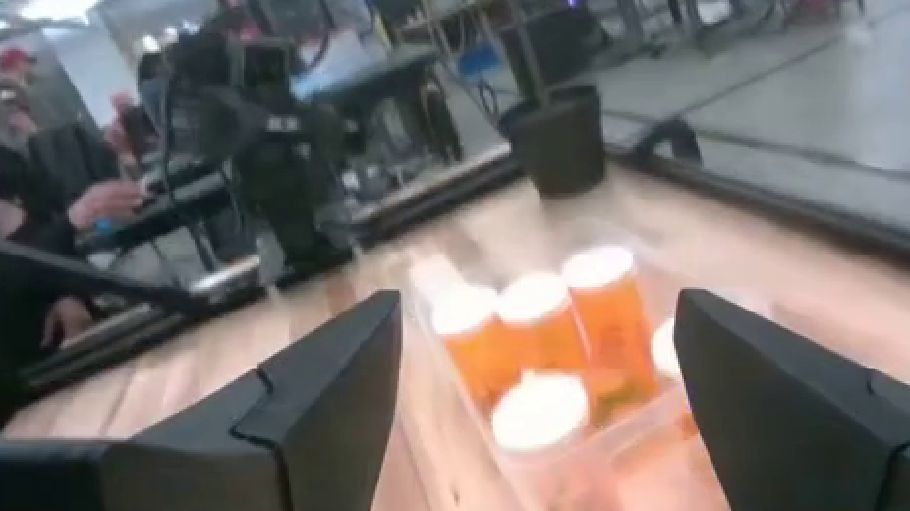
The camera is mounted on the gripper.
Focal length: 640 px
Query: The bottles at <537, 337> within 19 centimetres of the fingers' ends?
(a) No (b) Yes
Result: a
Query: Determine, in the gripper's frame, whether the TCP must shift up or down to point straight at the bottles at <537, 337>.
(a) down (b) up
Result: a
